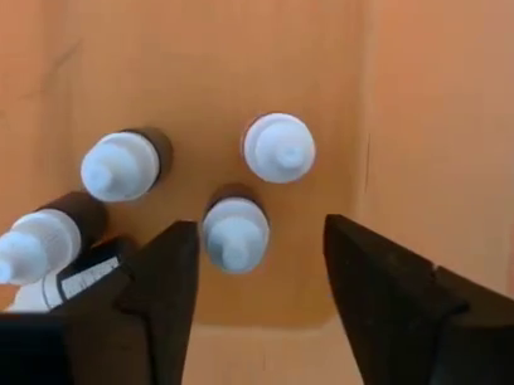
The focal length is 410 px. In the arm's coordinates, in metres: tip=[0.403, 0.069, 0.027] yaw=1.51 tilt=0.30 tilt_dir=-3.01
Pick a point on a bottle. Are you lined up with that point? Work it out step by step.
Bottle: at (47, 238)
Spot straight below the gripper: (263, 229)
Gap right in the picture ≈ -0.056 m
Gap up in the picture ≈ -0.001 m
Picture right, in the arm's axes = (cos(yaw), sin(yaw)) = (cos(1.51), sin(1.51)) = (0.061, 0.998)
Picture up, in the arm's axes = (-sin(yaw), cos(yaw)) = (-0.998, 0.061)
Move = gap right × picture right + gap up × picture up = -0.056 × (0.061, 0.998) + (-0.001) × (-0.998, 0.061) = (-0.002, -0.056) m
Goal = tip + move = (0.403, 0.069) + (-0.002, -0.056) = (0.401, 0.013) m
Distance to move = √((-0.002)² + (-0.056)²) = 0.056 m
Lined up (within 0.02 m)? 0.056 ≥ 0.02, so no
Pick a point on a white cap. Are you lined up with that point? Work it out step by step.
White cap: at (279, 140)
Spot straight below the gripper: (263, 229)
Gap right in the picture ≈ 0.003 m
Gap up in the picture ≈ 0.024 m
Picture right, in the arm's axes = (cos(yaw), sin(yaw)) = (cos(1.51), sin(1.51)) = (0.061, 0.998)
Picture up, in the arm's axes = (-sin(yaw), cos(yaw)) = (-0.998, 0.061)
Move = gap right × picture right + gap up × picture up = 0.003 × (0.061, 0.998) + 0.024 × (-0.998, 0.061) = (-0.024, 0.004) m
Goal = tip + move = (0.403, 0.069) + (-0.024, 0.004) = (0.379, 0.073) m
Distance to move = √((-0.024)² + 0.004²) = 0.024 m
Lined up (within 0.02 m)? 0.024 ≥ 0.02, so no
